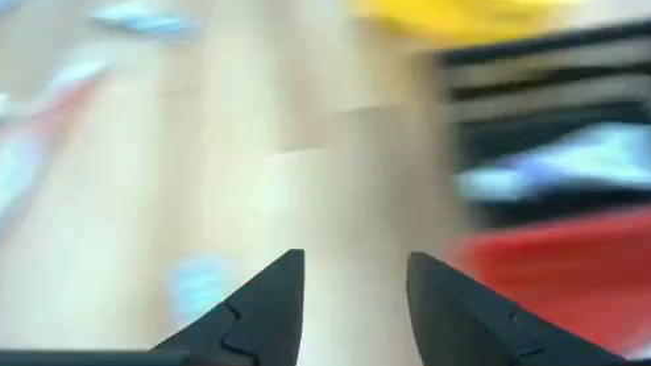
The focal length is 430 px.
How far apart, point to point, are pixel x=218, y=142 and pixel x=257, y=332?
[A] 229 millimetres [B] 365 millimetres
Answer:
A
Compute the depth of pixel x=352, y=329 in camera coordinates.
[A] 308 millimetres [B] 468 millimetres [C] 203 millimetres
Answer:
C
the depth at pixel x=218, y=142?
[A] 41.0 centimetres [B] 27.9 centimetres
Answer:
B
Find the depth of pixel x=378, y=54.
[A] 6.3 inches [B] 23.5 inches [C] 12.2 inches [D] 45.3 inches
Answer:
C
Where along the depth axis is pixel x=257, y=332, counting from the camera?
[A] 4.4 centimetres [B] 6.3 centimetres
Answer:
B
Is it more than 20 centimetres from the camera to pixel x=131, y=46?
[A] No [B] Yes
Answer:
B
